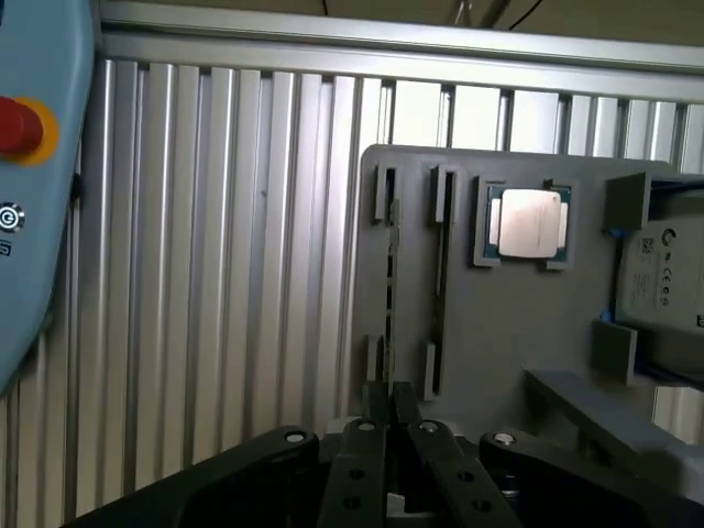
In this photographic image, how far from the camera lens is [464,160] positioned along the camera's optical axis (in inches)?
10.99

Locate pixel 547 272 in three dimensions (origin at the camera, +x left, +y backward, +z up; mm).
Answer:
(-129, -284, -2)

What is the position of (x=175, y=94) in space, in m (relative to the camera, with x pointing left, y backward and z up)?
(0.115, -0.282, 0.115)

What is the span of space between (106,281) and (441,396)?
236mm

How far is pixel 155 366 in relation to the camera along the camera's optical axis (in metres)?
0.289

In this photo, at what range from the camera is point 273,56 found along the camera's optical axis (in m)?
0.281

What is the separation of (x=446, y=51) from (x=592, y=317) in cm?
20.2

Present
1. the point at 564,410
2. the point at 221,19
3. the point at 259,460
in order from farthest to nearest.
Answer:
the point at 221,19, the point at 564,410, the point at 259,460

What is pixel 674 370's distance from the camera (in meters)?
0.231

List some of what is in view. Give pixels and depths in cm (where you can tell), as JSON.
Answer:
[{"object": "hard drive", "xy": [662, 276], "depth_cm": 24.1}, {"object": "grey holder block", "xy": [484, 331], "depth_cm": 28.5}, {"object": "red button", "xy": [17, 123]}, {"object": "ribbed metal table", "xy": [221, 253], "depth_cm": 28.7}, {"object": "square processor chip", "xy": [530, 223], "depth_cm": 26.8}, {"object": "ram", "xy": [387, 288]}]

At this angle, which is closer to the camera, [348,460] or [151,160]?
[348,460]

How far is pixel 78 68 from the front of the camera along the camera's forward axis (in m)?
0.237

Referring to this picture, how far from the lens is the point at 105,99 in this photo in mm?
279

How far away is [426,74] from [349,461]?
0.858 feet

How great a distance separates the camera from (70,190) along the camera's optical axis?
0.823ft

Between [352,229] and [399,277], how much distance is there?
4.5 cm

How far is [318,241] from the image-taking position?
0.290m

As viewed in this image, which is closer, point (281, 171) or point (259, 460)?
point (259, 460)
